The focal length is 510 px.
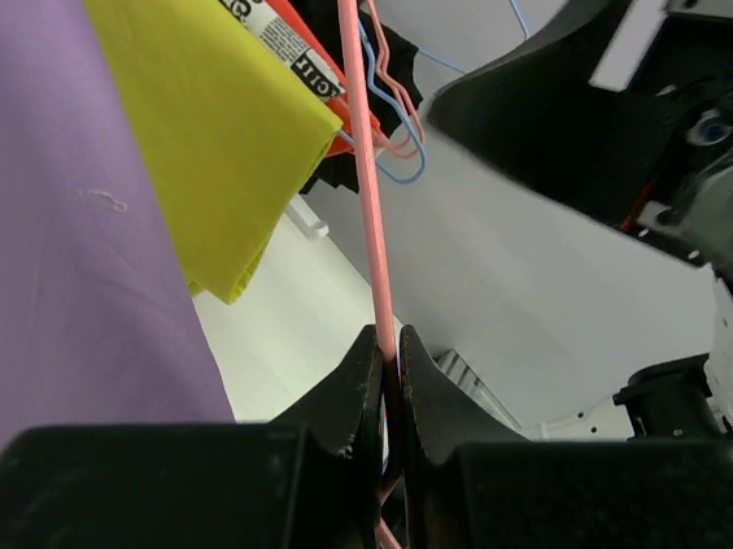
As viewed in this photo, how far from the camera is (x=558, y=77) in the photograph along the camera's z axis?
0.611 feet

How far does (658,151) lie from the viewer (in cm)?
18.8

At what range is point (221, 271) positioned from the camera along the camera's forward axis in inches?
18.18

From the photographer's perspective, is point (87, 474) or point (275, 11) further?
point (275, 11)

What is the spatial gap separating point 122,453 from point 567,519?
0.095 feet

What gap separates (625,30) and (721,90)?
489 millimetres

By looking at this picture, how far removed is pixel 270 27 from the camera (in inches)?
16.83

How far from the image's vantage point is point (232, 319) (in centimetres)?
66.3

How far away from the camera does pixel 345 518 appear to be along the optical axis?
5.6 cm

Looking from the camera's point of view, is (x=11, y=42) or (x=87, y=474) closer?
(x=87, y=474)

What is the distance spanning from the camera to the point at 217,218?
0.45 m

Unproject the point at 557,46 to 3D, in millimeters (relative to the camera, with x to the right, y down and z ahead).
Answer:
(68, -82, 178)

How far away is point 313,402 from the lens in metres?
0.09

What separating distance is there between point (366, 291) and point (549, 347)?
0.32 meters

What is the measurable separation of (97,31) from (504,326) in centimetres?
69.1

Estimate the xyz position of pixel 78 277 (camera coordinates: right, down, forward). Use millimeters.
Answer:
(-104, 1, 186)

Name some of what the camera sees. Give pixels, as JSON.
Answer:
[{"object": "hanger", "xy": [371, 221]}]

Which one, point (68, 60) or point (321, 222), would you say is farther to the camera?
point (321, 222)
